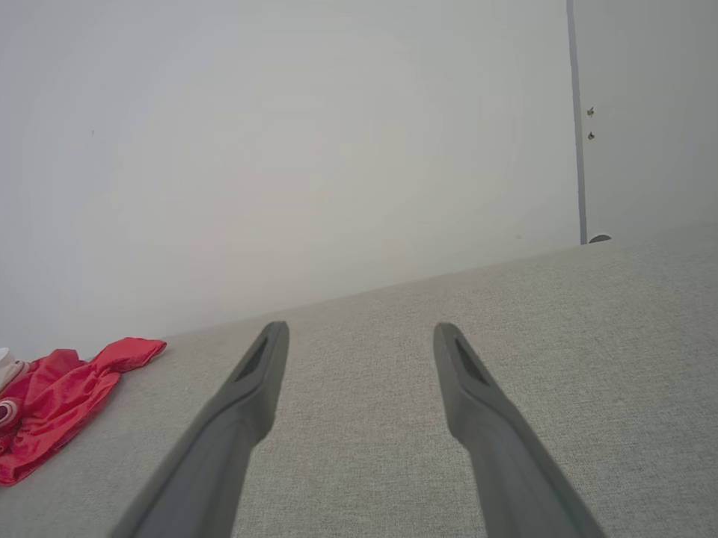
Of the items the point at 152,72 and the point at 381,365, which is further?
the point at 152,72

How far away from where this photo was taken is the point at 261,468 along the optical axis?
0.880 feet

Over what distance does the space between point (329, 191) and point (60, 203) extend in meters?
0.53

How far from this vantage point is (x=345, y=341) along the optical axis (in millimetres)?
379

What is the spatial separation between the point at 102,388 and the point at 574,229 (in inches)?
28.11

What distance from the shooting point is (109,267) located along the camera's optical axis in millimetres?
756

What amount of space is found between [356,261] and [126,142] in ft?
1.48

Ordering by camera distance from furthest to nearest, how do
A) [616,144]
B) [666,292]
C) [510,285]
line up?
1. [616,144]
2. [510,285]
3. [666,292]

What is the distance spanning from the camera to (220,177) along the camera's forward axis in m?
0.64

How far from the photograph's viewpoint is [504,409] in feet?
0.24

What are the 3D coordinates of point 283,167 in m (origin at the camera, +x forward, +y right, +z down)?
(0.623, -0.127, -0.172)

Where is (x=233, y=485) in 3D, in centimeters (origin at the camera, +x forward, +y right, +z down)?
(7.2, -2.4, 4.2)

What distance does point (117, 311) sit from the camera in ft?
2.65

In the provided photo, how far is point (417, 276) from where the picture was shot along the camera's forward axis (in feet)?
2.26

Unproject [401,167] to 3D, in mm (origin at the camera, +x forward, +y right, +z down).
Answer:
(604, 69, -165)

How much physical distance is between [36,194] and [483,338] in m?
0.85

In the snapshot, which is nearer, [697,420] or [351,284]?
[697,420]

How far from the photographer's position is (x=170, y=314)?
79.2 cm

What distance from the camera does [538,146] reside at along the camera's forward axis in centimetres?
57.0

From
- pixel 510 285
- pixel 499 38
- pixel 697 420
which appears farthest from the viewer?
pixel 499 38

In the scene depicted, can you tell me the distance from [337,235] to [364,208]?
7.2cm

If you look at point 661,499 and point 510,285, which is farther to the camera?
point 510,285

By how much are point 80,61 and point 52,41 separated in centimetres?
5.3
